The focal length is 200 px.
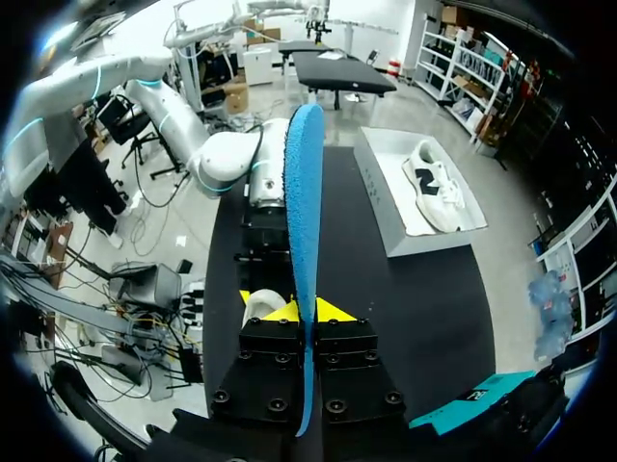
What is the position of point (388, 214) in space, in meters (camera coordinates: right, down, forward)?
(0.173, -0.028, 0.426)

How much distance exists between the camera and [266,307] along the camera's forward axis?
290mm

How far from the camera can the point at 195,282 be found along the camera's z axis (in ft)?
3.278

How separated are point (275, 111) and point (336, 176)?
2179mm

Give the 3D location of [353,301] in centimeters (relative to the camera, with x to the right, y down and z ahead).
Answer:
(8.8, 15.3, 39.0)

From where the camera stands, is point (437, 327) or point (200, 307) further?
point (200, 307)

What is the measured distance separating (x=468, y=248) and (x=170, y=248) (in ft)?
5.525

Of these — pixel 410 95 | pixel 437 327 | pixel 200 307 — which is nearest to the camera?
pixel 437 327

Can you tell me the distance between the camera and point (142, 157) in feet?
6.015

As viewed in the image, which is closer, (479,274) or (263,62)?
(479,274)

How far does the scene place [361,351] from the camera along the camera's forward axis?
7.3 centimetres

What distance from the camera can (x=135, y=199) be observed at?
1.482 metres

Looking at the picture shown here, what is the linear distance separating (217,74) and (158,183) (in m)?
2.751

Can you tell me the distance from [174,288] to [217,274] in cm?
80.8

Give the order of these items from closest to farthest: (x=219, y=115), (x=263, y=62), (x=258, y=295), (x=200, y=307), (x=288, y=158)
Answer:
(x=288, y=158) < (x=258, y=295) < (x=200, y=307) < (x=219, y=115) < (x=263, y=62)

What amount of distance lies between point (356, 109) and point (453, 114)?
6.230 ft

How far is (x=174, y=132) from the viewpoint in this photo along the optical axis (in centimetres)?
35.5

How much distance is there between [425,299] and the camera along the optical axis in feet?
1.271

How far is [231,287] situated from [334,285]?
0.707 feet

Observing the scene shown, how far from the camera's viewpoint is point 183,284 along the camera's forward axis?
3.273 feet

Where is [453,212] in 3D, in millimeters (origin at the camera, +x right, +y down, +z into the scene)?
(372, -38, 435)

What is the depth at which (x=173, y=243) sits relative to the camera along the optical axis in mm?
1269

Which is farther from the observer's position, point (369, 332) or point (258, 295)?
point (258, 295)
